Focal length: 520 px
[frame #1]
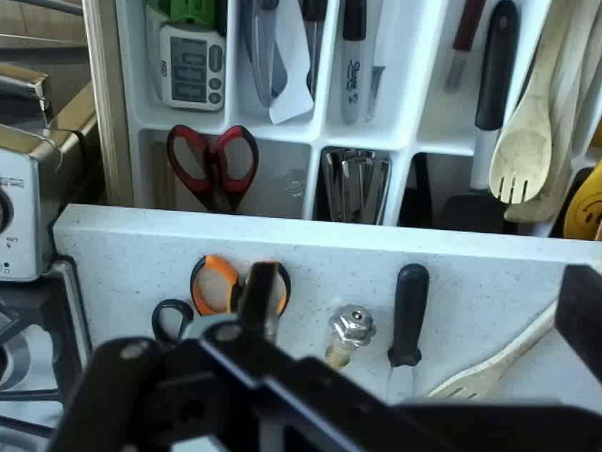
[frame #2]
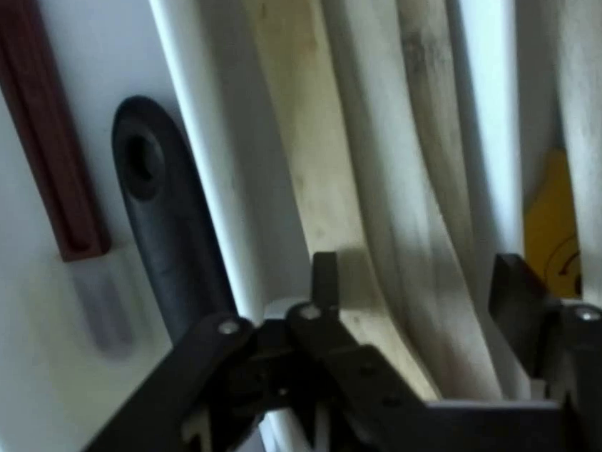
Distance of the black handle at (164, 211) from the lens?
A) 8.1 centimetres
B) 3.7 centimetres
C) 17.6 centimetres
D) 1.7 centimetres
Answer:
C) 17.6 centimetres
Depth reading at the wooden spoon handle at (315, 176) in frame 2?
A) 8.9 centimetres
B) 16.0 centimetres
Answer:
B) 16.0 centimetres
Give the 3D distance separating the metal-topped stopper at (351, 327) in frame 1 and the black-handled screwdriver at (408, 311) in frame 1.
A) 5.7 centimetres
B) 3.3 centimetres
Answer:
A) 5.7 centimetres
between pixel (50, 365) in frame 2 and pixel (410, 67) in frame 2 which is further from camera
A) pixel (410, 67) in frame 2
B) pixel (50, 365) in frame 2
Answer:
B) pixel (50, 365) in frame 2
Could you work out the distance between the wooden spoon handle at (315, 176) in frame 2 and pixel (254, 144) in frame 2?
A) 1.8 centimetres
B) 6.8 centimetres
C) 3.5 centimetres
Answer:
C) 3.5 centimetres
